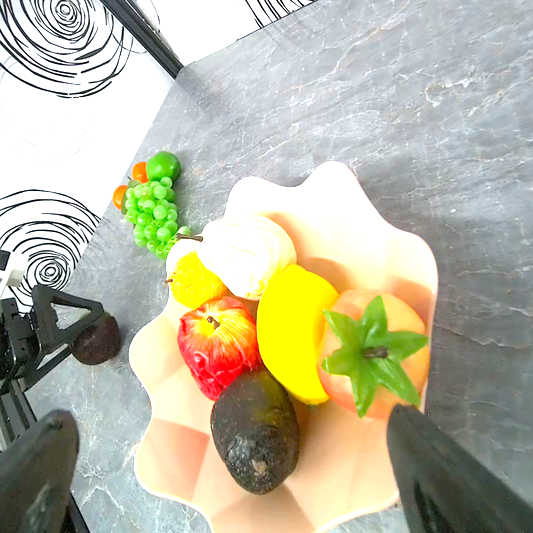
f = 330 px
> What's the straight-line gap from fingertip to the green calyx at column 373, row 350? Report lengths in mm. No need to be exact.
81 mm.
